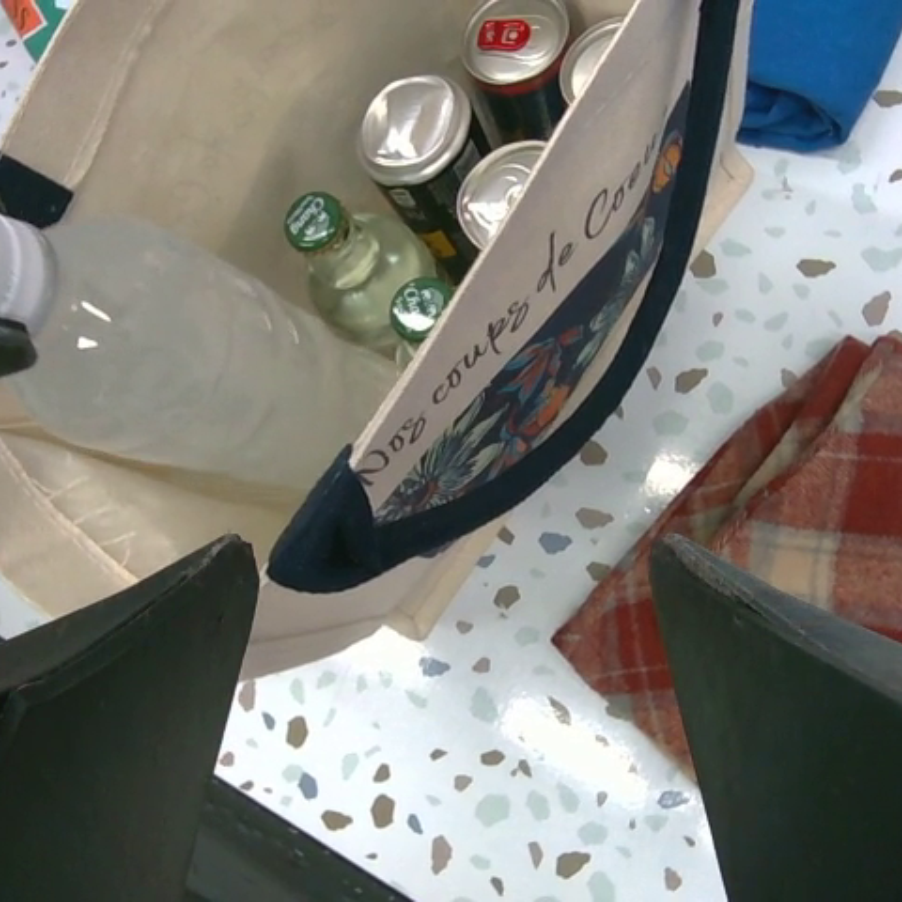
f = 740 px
> Quick question: the bottle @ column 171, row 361 or the bag @ column 185, row 113, which is closer to the gripper's fingertips?
A. the bag
B. the bottle
B.
> OK, so which way does the plaid cloth @ column 869, row 493 need to be slid to line up with the gripper, left or right in this view?
A. right
B. left
B.
> For reaching the plaid cloth @ column 869, row 493, does the bag @ column 185, row 113 go up or down in the picture?
A. up
B. down
B.
> From where the camera sits, is the plaid cloth @ column 869, row 493 farther or closer than the bottle?
A. farther
B. closer
A.
